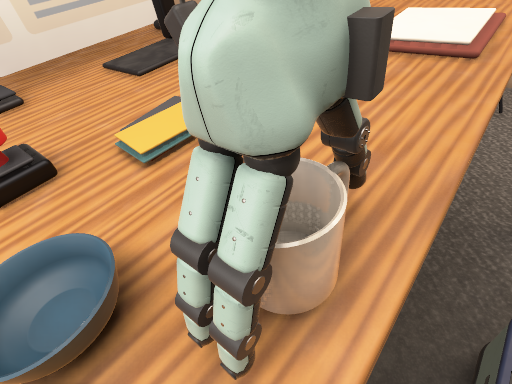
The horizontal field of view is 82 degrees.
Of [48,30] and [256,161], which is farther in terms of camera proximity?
[48,30]

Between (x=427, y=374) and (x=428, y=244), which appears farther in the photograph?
(x=427, y=374)

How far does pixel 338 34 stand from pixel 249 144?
0.050m

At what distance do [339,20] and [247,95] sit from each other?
0.042 m

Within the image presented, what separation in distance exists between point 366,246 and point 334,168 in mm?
86

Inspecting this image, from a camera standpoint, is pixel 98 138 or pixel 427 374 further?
pixel 427 374

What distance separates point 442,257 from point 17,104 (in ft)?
4.482

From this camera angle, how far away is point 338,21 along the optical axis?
0.105 metres

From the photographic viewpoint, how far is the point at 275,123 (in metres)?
0.107

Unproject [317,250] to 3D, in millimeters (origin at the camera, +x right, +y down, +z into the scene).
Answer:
(37, 35, 179)

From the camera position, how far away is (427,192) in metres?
0.307

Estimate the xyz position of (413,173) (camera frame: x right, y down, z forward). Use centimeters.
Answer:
(17.6, -2.1, 33.1)

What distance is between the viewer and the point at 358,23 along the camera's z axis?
10.5cm

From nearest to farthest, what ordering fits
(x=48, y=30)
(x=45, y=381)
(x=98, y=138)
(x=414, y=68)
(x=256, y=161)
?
(x=256, y=161) < (x=45, y=381) < (x=98, y=138) < (x=414, y=68) < (x=48, y=30)

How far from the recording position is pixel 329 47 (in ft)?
0.349

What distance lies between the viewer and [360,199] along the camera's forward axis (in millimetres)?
313

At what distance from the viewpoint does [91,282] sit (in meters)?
0.269

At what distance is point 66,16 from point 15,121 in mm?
938

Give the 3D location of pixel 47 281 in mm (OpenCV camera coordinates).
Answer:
(-191, 82, 271)

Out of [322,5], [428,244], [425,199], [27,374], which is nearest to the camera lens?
[322,5]

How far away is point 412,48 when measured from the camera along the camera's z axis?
0.576 m

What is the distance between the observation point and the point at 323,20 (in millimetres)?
102

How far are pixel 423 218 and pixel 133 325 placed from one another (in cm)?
27.7
